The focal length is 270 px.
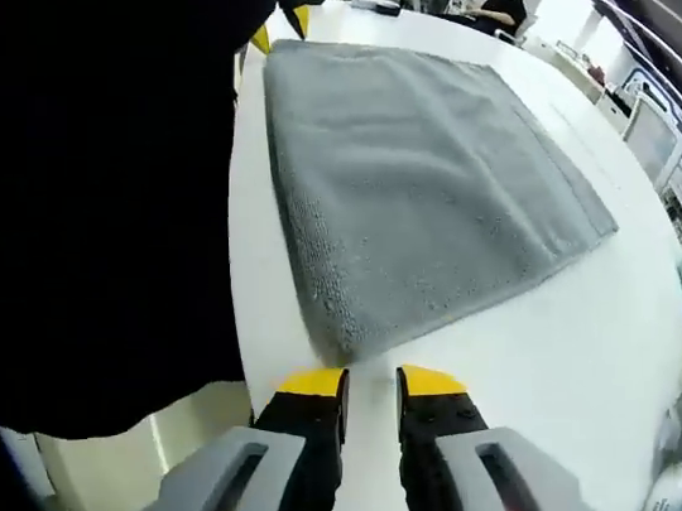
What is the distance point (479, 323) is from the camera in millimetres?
142

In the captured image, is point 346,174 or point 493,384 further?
point 346,174

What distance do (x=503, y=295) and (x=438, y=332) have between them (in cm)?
5.4

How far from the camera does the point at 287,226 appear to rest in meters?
0.158

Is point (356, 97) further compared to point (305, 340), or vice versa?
point (356, 97)

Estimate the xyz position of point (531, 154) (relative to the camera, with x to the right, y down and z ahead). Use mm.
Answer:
(210, -113, 227)

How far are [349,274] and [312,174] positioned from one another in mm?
71

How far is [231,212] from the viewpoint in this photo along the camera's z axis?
15.8 centimetres

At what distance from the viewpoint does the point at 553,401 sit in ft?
0.396

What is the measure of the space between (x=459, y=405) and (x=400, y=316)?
2.66 inches

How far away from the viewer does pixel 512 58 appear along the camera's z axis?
0.461m

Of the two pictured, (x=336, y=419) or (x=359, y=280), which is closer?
(x=336, y=419)

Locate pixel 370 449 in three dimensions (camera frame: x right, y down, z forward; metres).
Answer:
(0.012, 0.098, 0.107)

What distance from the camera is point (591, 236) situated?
19.1 centimetres

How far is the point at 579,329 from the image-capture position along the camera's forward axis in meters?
0.147

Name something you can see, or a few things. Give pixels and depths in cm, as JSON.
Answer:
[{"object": "towel", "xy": [413, 170], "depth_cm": 18.1}, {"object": "bare white desk", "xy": [539, 358], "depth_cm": 13.5}]

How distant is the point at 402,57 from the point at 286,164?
0.839 ft

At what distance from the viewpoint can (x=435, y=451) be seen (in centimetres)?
5.3
